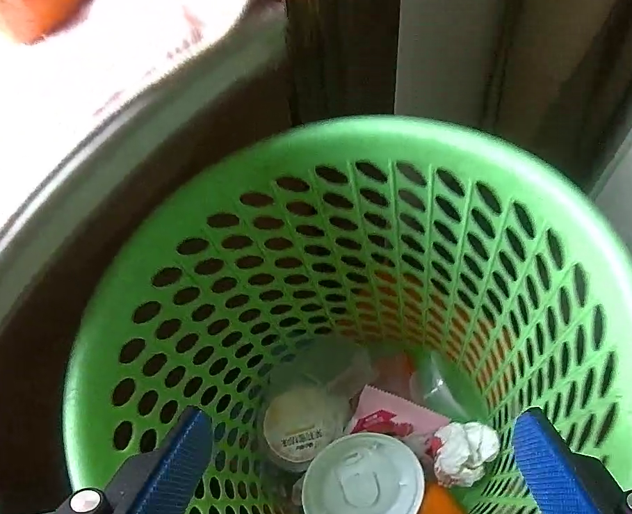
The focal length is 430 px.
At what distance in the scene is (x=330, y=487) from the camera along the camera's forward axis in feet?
0.969

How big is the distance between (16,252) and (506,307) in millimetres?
279

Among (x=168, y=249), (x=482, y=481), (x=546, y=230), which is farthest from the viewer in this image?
(x=482, y=481)

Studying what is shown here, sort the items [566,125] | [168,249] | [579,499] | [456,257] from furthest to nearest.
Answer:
[566,125], [456,257], [168,249], [579,499]

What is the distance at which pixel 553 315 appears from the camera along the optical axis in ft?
0.668

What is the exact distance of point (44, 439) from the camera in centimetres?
22.4

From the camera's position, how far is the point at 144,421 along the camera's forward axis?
0.207m

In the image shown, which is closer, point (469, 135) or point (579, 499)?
point (579, 499)

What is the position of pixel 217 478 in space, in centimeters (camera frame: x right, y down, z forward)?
(-6.8, 14.2, 24.9)

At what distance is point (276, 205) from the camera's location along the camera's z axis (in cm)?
25.8

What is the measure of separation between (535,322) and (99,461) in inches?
9.62

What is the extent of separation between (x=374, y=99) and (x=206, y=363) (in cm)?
22.7

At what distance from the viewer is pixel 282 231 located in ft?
0.900

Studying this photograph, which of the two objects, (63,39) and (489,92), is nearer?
(63,39)

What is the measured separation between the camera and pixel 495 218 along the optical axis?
8.68 inches

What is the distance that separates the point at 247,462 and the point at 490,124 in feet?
1.830

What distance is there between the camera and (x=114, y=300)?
20.6cm

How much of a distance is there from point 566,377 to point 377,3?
251mm

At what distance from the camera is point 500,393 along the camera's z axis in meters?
0.296

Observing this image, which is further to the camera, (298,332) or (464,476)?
(298,332)

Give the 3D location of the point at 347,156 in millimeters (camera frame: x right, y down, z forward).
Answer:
(17, -57, 239)

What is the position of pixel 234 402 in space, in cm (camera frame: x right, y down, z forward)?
(-6.1, 10.5, 29.8)

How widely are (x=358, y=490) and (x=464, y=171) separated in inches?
9.60
